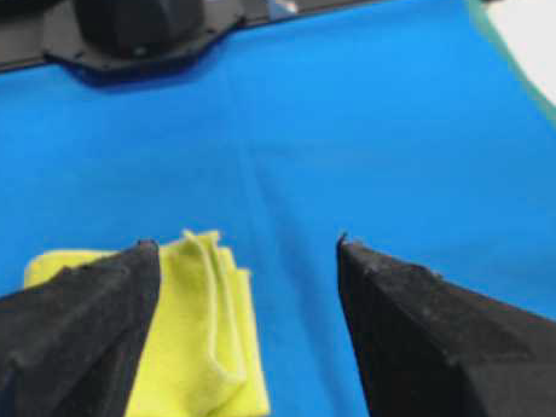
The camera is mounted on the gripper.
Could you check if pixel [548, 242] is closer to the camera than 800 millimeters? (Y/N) Y
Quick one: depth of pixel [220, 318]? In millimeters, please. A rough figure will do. Somewhere near 472 millimeters.
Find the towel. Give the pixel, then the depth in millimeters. [197, 332], 461 millimeters
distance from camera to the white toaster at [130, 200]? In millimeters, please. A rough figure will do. I don't see a white toaster.
